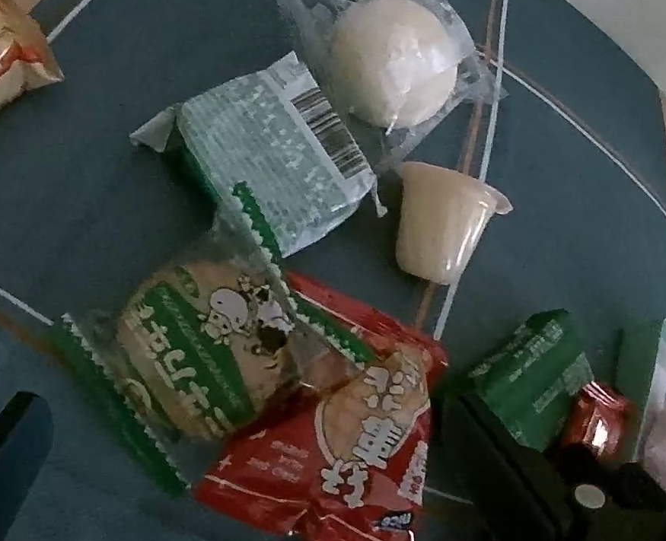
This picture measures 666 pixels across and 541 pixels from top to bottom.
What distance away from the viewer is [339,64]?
163 mm

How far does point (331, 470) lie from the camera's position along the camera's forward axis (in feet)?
0.371

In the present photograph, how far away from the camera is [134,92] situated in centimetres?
15.7

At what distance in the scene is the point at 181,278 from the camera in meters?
0.121

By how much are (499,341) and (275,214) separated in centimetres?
11.2

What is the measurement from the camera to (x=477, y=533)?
16.6 cm

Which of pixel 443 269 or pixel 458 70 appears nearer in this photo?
pixel 443 269

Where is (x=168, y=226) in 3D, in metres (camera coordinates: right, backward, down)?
(-0.055, -0.150, -0.015)

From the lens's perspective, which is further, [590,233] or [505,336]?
[590,233]

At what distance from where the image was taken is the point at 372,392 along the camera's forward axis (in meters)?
0.126

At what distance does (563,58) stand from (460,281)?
0.204 meters

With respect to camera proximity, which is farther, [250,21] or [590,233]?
[590,233]

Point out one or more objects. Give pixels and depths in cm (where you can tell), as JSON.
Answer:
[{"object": "round white bun", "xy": [393, 62], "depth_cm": 16.3}, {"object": "jelly cup", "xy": [446, 221], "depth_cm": 16.1}, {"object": "pale green pack", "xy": [278, 153], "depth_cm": 14.3}, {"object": "clear cookie pack", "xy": [202, 358]}, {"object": "red printed bag", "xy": [347, 450], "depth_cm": 11.6}]

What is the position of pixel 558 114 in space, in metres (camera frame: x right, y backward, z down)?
(0.140, -0.249, -0.091)

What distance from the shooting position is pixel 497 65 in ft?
0.782

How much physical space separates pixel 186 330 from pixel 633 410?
0.185m

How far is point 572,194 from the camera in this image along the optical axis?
0.234 metres

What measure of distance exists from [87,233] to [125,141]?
0.123 ft
